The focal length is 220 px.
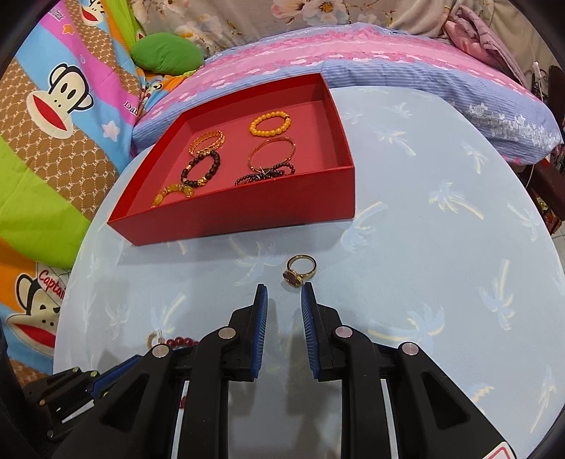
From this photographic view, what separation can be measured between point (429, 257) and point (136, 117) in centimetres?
69.7

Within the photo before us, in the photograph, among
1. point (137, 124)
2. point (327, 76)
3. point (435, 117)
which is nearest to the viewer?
point (435, 117)

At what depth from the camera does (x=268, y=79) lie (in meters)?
0.340

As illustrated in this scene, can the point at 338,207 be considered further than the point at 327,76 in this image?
No

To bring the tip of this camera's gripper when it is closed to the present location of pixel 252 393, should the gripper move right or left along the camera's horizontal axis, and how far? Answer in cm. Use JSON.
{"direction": "left", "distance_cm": 2.1}

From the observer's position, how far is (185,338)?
14.3 cm

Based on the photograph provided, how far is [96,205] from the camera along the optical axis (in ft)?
1.084

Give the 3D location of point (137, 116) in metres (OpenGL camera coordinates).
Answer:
(-0.417, 0.346, -0.448)

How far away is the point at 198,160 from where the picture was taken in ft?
0.891

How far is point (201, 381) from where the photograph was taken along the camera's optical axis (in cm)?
5.3

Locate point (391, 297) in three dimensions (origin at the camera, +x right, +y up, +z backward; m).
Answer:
(0.068, -0.038, -0.124)

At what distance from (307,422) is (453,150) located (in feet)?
0.920

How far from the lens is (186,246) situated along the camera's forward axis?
0.193m

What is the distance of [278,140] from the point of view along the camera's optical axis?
9.71 inches

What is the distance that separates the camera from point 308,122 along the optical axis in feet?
0.838

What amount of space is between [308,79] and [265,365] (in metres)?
0.345

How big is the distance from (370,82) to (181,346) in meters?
0.479

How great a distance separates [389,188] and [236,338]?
6.42 inches

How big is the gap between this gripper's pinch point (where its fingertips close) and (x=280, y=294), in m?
0.017

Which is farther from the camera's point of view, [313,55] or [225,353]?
[313,55]

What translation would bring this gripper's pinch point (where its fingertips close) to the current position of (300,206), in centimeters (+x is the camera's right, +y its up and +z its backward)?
(1.1, 5.8, -2.2)

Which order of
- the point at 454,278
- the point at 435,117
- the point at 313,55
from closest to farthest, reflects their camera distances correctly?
1. the point at 454,278
2. the point at 435,117
3. the point at 313,55

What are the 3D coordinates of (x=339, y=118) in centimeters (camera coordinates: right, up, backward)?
(4.6, 9.8, -15.7)

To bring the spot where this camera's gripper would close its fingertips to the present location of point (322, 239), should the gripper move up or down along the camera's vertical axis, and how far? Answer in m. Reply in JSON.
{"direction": "up", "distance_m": 0.035}

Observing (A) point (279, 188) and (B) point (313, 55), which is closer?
(A) point (279, 188)

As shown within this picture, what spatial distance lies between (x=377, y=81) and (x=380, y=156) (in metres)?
0.257

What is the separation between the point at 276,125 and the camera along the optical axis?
10.65 inches
